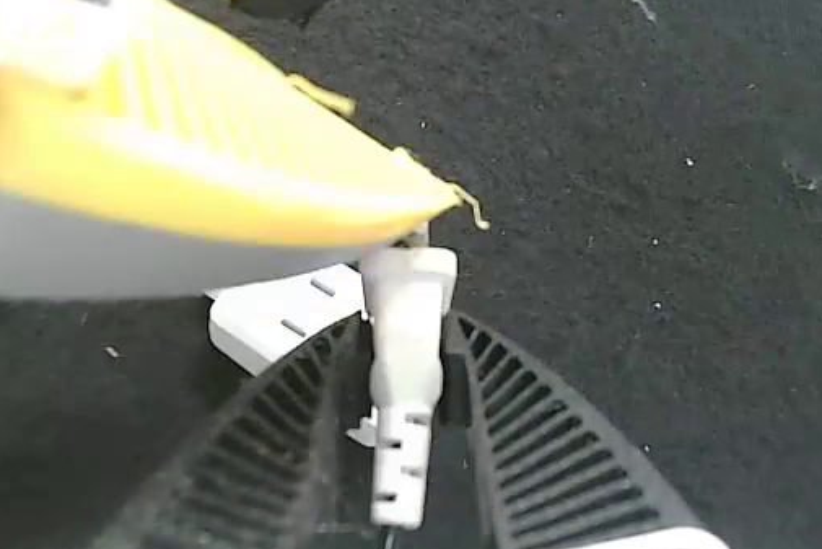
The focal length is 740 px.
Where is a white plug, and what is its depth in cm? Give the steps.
Position in the image: (409, 281)
Endpoints: (409, 248), (409, 528)
Span in the image = 528 - 248 = 280 px
Real span: about 4.0 cm
Distance = focal length * real span / span in the image = 740 * 4.0 / 280 = 10.6 cm
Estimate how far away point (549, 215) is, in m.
0.232
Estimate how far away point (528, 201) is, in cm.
23.2
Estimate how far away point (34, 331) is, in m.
0.165
